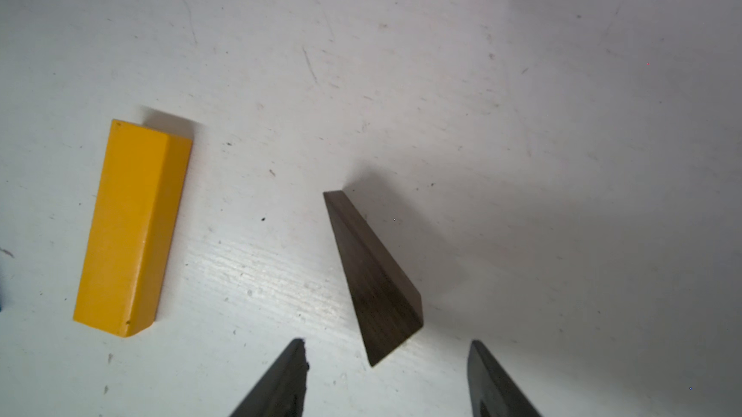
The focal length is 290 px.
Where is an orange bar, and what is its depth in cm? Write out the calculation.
Position in the image: (148, 155)
Endpoints: (109, 332), (152, 129)
Apparent size = √((152 − 109)² + (332 − 129)²) = 208 px
Real size ≈ 8.9 cm
Depth = focal length × real size ÷ apparent size = 290 × 8.9 ÷ 208 = 12.4 cm
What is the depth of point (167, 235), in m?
0.138
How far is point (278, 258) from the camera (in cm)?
13.9
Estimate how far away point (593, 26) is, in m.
0.126
